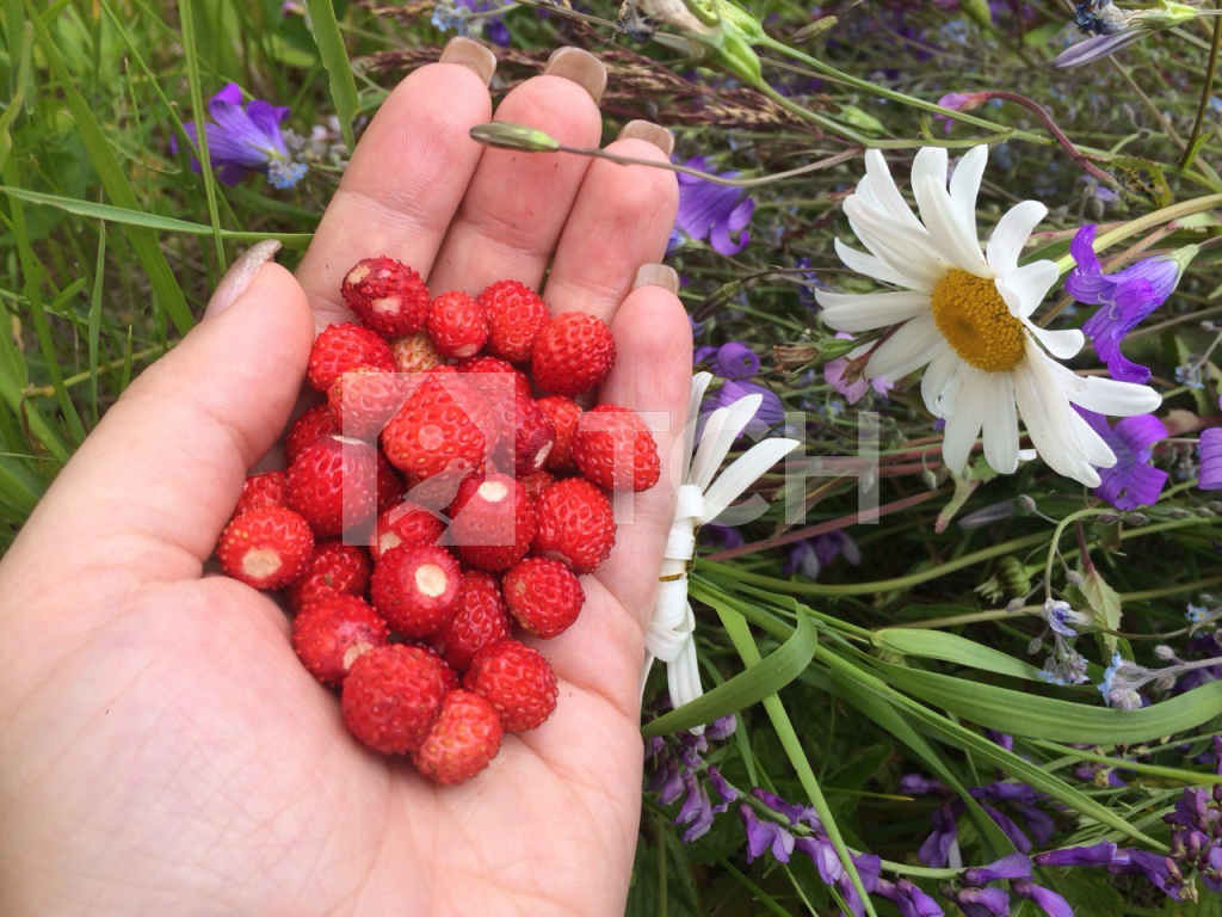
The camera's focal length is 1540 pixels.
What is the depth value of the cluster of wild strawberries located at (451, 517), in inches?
9.6 inches
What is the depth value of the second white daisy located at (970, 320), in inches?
8.8 inches
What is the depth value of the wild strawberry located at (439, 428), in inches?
9.4 inches
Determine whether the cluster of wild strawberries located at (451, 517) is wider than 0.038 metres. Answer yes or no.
yes
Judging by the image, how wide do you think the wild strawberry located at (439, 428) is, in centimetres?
1.5 centimetres
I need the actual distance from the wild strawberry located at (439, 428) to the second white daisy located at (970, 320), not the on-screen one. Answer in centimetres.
8.2 centimetres
